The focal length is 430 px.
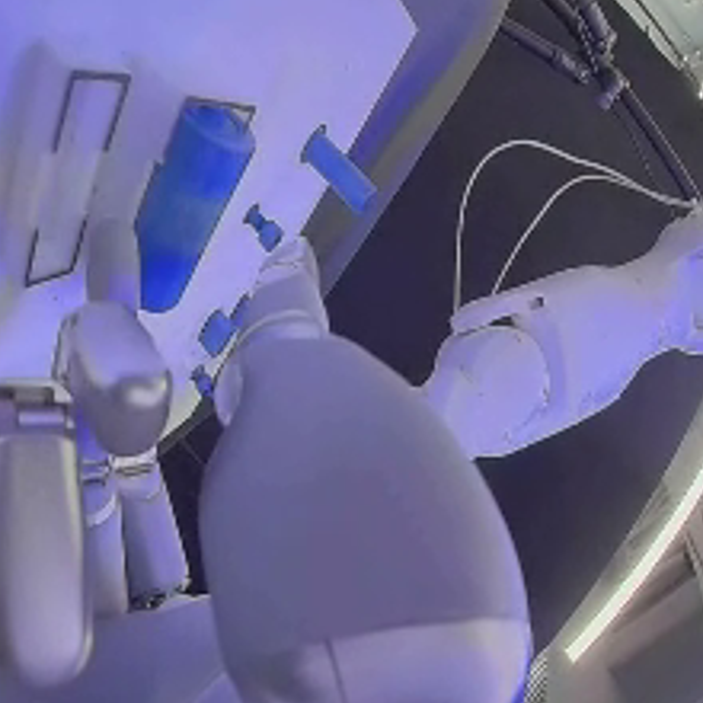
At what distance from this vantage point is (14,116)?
0.073 meters

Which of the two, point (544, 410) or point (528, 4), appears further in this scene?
point (528, 4)

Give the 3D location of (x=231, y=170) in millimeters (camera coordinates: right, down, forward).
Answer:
(-35, -45, 125)

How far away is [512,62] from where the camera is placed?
2.160ft

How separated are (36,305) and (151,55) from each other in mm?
81

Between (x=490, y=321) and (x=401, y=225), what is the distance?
1.360ft

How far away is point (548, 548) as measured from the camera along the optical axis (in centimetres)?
105.7

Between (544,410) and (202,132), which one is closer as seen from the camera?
(202,132)

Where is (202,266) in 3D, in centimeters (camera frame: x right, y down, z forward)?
(-7.8, -3.7, 21.9)

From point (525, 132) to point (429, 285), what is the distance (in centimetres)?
27.0

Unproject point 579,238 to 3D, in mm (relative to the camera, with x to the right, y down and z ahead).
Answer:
(404, -149, 718)

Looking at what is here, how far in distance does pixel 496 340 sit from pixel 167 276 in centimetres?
30.0

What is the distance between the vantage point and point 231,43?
0.131m

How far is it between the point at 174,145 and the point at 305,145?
0.426ft

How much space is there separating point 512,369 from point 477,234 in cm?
42.8

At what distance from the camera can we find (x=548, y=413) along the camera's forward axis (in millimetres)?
381

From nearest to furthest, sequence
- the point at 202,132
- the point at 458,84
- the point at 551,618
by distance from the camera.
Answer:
1. the point at 202,132
2. the point at 458,84
3. the point at 551,618

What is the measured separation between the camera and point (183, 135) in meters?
0.110

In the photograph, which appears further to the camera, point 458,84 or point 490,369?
point 458,84

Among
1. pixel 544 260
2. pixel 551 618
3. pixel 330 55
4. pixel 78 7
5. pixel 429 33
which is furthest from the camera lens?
pixel 551 618

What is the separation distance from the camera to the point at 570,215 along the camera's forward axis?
712 mm

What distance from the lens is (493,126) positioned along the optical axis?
694 millimetres

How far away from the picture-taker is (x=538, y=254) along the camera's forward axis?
0.732m
